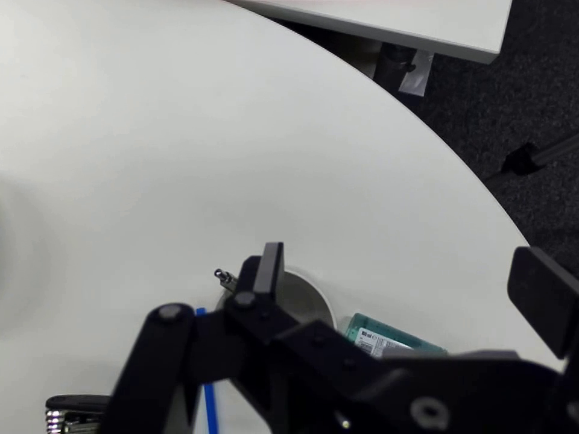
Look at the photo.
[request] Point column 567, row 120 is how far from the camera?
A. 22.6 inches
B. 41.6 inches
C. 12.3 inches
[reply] B. 41.6 inches
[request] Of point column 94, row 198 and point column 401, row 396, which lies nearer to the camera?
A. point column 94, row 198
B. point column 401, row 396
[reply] B. point column 401, row 396
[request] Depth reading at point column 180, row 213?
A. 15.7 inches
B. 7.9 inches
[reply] A. 15.7 inches
